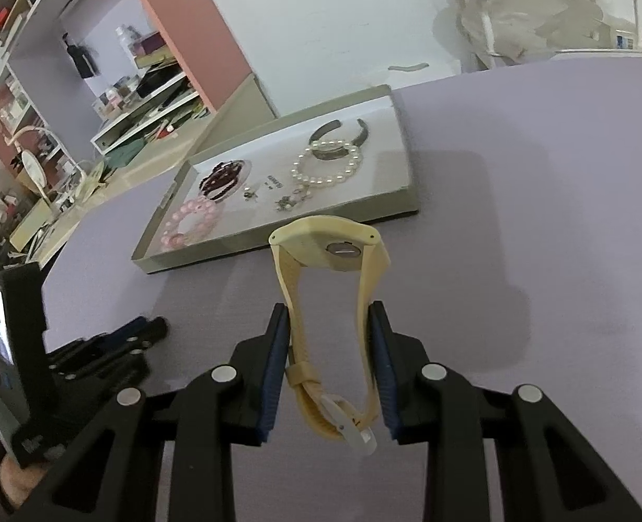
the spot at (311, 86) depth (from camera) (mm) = 803
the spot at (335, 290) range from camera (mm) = 217
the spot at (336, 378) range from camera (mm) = 180
